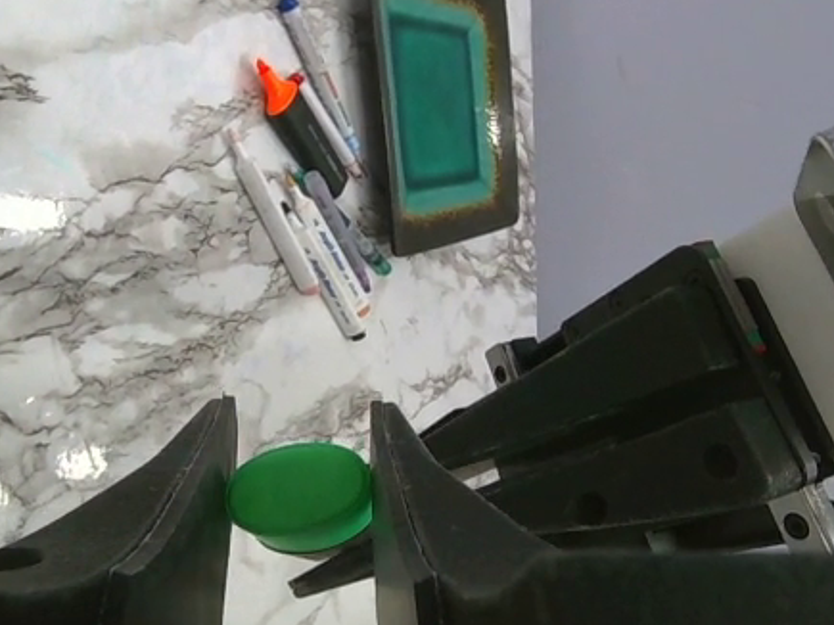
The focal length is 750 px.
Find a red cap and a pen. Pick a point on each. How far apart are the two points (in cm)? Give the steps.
Red cap: at (280, 91), depth ≈ 42.1 cm
Pen: at (255, 185), depth ≈ 41.3 cm
Gap across the image ≈ 5.6 cm
Depth gap = 42.1 - 41.3 = 0.8 cm
Distance = √(gap across the image² + depth gap²) = √(5.6² + 0.8²) = 5.7 cm
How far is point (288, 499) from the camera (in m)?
0.127
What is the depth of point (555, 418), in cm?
18.5
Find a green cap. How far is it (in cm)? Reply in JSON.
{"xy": [301, 497], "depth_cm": 12.7}
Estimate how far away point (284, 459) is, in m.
0.129
